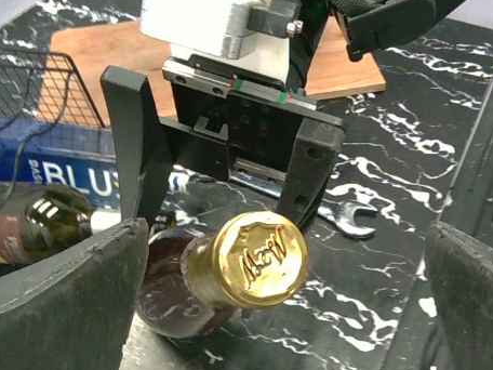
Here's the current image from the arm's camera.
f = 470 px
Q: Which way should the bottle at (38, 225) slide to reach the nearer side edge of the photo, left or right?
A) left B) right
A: A)
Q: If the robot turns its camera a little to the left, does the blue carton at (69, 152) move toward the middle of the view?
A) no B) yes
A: B)
